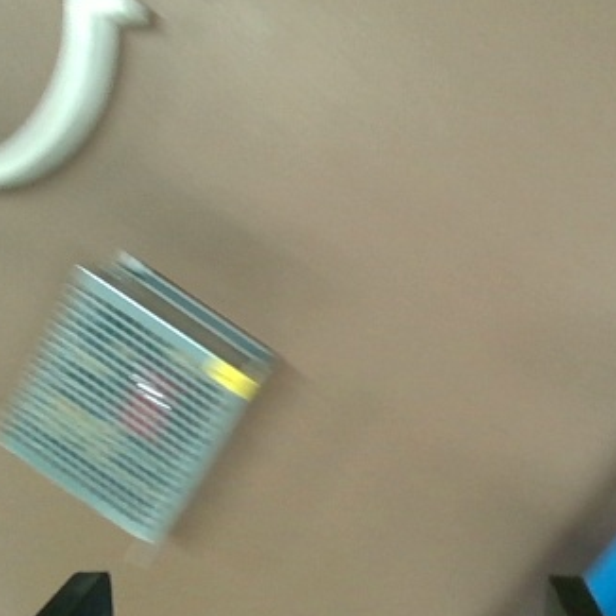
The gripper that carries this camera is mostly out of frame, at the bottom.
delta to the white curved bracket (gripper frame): left by 14 cm, up by 16 cm, forward by 21 cm
